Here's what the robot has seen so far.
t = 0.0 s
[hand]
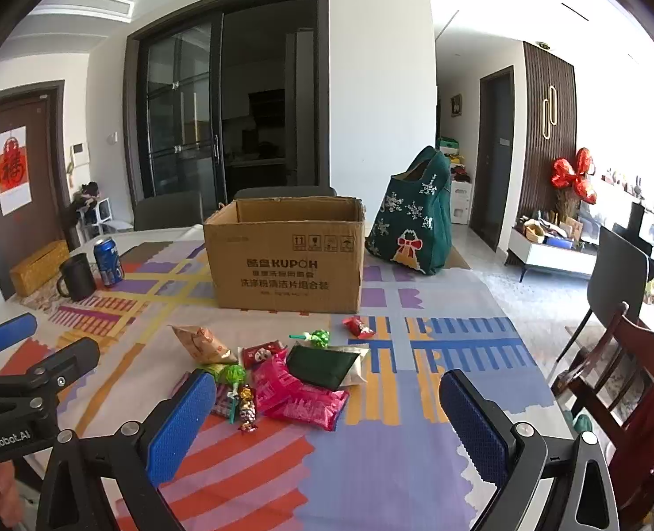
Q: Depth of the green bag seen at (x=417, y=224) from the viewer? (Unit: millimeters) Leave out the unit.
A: 503
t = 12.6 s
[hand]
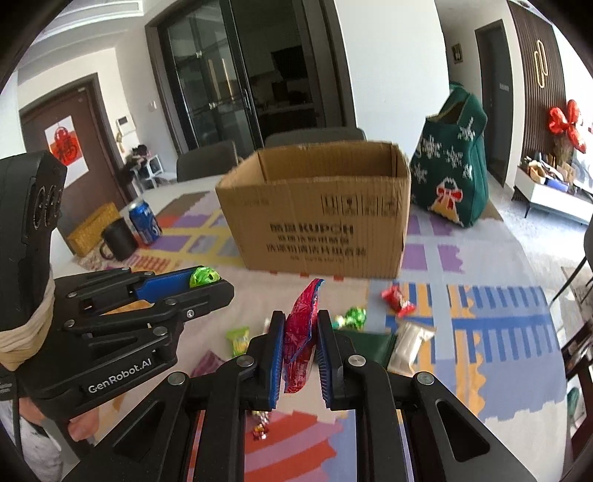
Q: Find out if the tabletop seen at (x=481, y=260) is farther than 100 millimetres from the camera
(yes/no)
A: Yes
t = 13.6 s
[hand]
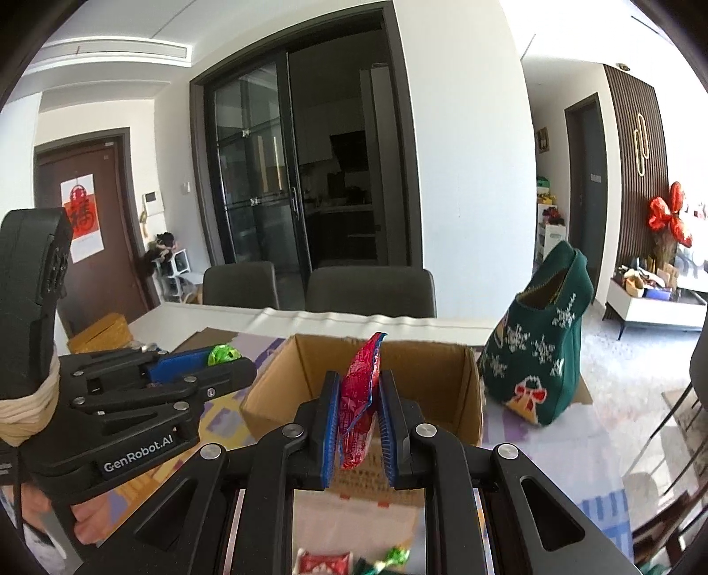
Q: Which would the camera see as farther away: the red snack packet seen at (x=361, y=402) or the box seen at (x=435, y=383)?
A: box
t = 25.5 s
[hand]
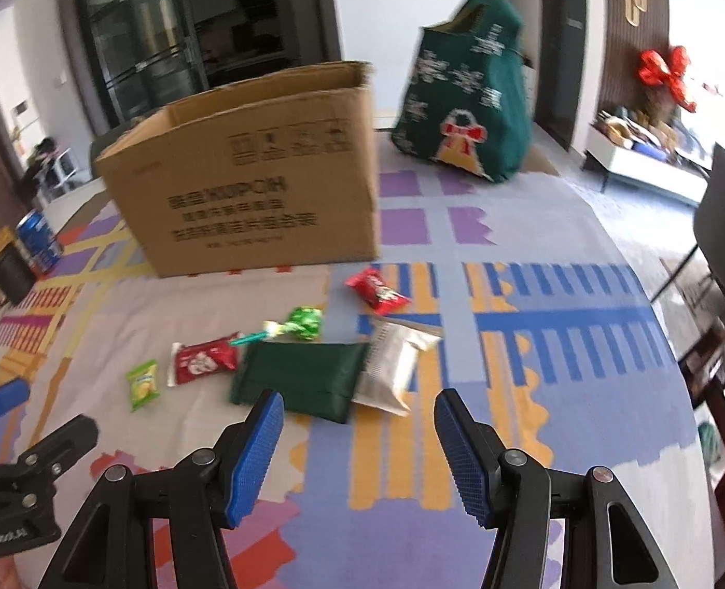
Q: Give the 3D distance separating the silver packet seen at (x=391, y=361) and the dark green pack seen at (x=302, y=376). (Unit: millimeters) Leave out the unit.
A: 55
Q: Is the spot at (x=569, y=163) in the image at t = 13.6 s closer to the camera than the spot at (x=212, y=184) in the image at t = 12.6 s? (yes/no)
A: No
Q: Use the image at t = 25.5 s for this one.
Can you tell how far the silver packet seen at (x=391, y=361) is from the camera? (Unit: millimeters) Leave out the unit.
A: 182
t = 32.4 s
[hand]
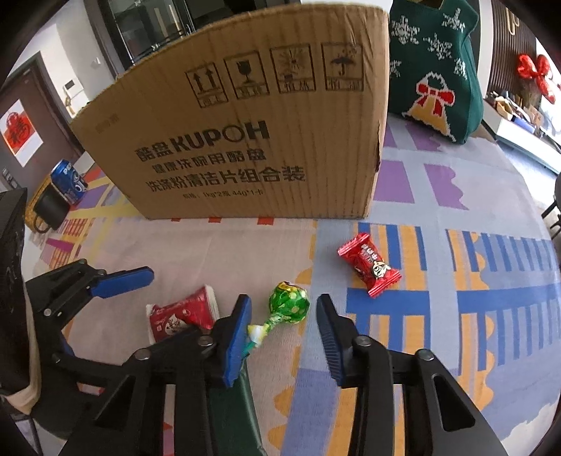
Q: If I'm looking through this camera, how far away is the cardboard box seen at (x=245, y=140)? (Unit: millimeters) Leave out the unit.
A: 111
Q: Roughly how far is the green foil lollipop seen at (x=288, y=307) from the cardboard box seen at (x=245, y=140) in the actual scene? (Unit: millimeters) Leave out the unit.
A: 98
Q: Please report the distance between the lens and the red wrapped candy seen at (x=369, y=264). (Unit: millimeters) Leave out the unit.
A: 130
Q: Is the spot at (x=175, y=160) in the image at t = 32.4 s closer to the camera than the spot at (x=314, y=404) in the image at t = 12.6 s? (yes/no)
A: Yes
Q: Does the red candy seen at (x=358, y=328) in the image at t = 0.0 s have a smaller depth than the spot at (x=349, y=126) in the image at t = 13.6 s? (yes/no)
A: Yes
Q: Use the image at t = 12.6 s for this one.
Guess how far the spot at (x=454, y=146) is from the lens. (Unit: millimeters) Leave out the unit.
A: 289
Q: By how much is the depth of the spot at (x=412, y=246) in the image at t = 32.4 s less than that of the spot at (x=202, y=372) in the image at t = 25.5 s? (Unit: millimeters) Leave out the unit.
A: 62
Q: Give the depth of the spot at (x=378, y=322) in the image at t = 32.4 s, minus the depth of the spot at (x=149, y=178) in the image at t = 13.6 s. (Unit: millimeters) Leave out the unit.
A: -1520
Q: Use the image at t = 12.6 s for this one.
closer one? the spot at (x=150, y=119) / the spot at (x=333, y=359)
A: spot at (x=333, y=359)
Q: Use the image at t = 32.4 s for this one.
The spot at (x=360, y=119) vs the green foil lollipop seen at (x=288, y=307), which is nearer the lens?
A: spot at (x=360, y=119)
